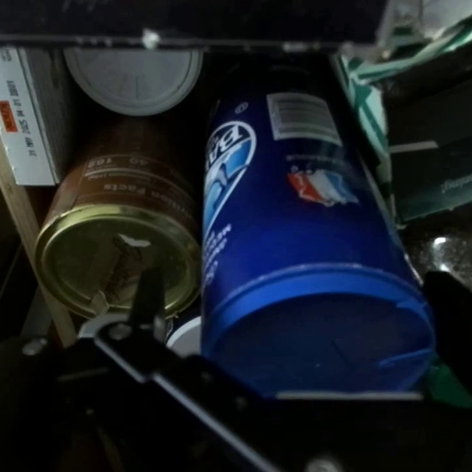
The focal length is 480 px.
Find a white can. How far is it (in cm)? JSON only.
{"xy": [137, 80], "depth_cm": 23.6}
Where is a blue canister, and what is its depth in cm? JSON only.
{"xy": [316, 325], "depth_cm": 13.7}
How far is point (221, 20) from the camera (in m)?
0.105
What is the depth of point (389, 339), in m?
0.141
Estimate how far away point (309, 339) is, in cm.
14.1
